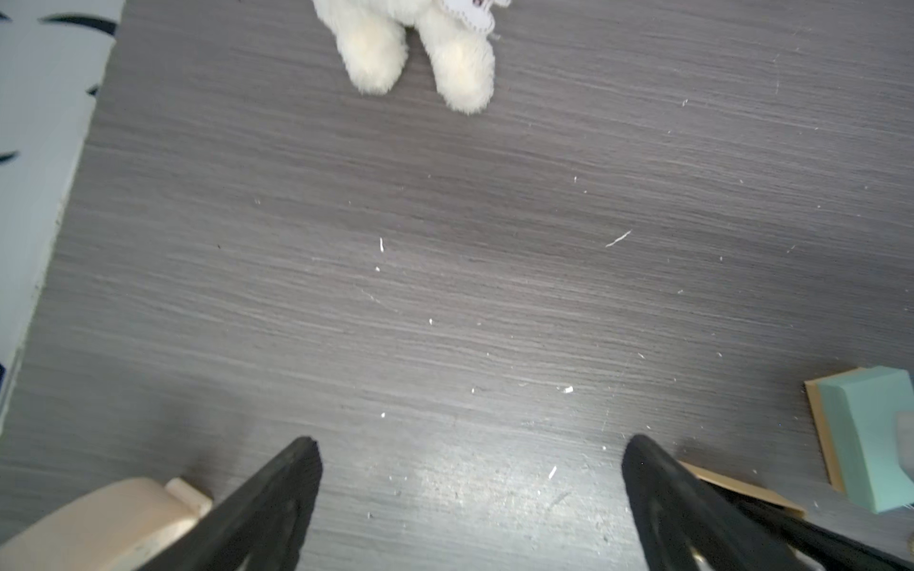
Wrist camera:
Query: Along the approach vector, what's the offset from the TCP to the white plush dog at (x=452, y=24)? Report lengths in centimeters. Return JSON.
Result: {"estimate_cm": 19.3}
